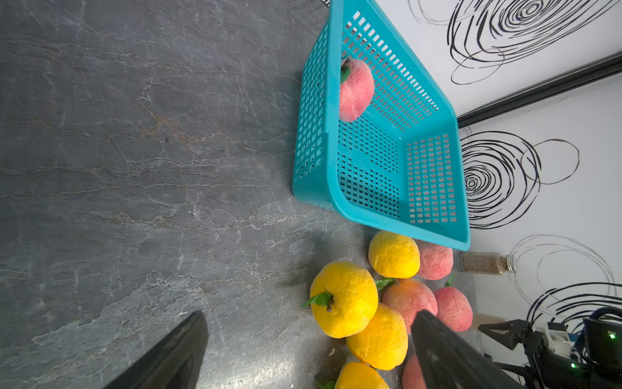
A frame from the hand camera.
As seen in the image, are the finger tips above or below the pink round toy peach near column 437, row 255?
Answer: below
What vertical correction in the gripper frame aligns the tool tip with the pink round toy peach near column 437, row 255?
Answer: down by 183 millimetres
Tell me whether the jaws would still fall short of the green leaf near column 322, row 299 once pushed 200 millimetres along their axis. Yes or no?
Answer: no
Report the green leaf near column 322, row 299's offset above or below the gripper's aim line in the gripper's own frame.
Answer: down by 113 millimetres
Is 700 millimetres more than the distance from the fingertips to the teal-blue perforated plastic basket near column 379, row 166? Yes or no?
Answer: yes
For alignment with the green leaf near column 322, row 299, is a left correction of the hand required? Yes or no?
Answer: no
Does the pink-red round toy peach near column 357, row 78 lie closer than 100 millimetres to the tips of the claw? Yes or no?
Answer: no
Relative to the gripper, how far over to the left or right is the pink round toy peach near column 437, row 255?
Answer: right by 236 millimetres
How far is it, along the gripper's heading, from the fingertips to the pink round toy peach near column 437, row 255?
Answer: 247 millimetres
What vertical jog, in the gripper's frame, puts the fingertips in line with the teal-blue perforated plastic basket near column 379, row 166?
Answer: down by 51 millimetres
